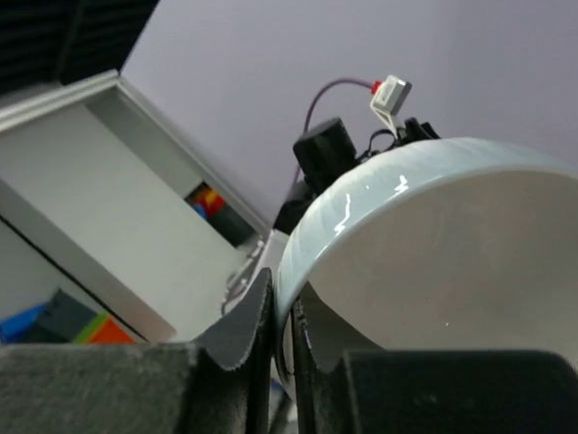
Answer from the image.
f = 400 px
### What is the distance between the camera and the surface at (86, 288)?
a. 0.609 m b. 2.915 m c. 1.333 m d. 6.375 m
b

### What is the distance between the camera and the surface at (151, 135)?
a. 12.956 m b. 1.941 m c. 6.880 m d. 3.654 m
d

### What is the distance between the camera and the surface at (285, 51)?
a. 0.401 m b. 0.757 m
b

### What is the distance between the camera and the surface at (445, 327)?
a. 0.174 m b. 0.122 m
a

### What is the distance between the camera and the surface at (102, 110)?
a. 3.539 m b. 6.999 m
a

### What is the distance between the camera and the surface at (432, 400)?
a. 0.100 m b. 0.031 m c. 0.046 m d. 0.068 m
b

